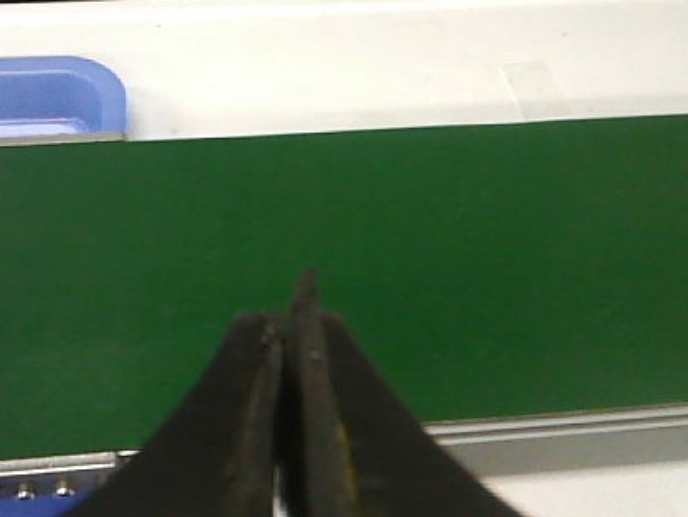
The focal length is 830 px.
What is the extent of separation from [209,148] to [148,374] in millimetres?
116

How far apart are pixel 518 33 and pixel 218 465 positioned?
513 mm

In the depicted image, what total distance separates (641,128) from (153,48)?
28.9cm

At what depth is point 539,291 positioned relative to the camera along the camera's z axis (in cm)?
37.0

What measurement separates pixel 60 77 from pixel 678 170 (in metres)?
0.329

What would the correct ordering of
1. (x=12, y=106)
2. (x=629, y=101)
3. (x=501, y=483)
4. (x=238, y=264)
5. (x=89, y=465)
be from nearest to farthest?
(x=89, y=465)
(x=238, y=264)
(x=501, y=483)
(x=12, y=106)
(x=629, y=101)

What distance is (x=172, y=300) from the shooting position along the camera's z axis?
349mm

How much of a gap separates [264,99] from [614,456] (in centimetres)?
26.9

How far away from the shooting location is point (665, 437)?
0.403 metres

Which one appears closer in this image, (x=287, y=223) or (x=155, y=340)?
(x=155, y=340)

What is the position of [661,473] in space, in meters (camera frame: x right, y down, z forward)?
(0.144, 0.096, 0.404)

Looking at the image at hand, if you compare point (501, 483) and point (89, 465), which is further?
point (501, 483)

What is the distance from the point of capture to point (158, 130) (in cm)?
47.7

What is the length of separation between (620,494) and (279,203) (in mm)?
201

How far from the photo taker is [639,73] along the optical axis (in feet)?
1.753

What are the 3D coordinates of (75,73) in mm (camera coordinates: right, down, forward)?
(-151, -104, 455)

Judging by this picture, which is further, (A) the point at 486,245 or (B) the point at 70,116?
(B) the point at 70,116

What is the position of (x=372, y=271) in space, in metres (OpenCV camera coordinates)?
(0.013, 0.005, 0.367)

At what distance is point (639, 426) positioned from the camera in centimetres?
35.2

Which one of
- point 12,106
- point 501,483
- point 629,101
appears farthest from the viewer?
point 629,101

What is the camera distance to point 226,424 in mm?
86

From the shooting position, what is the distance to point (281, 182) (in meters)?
0.386

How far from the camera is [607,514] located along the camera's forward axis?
0.392 m
